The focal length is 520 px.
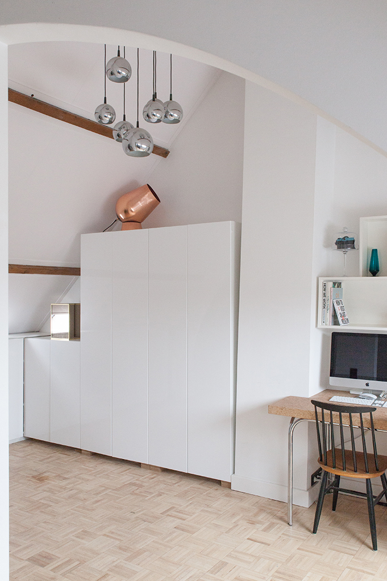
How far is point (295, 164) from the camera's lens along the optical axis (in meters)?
3.58

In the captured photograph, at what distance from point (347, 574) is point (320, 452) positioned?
0.68 meters

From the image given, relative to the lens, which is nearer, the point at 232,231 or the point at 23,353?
the point at 232,231

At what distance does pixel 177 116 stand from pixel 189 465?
2.60 metres

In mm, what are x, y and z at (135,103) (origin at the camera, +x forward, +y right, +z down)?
(4425, -495, -1593)

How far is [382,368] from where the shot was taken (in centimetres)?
343

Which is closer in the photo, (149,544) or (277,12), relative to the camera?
(277,12)

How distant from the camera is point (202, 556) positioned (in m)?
2.88

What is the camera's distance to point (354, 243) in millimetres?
3711

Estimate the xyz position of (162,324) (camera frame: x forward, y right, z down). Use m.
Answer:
(4.18, -0.25, 0.28)

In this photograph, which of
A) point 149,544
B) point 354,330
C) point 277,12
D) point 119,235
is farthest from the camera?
point 119,235

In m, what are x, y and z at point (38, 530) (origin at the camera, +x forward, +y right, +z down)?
(3.21, -0.97, 1.51)

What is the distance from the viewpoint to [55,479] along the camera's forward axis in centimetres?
409

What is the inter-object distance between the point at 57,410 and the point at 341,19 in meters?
4.29

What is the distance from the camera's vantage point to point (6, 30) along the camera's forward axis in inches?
55.2

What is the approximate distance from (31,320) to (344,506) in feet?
11.8

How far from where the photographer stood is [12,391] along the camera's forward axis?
16.6 ft

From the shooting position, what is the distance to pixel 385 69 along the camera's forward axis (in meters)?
1.41

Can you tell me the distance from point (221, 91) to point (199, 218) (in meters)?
1.11

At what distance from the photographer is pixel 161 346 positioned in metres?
4.18

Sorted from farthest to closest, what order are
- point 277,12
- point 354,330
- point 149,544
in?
point 354,330, point 149,544, point 277,12

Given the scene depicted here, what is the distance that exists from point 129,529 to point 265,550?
0.86m

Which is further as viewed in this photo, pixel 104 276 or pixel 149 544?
pixel 104 276
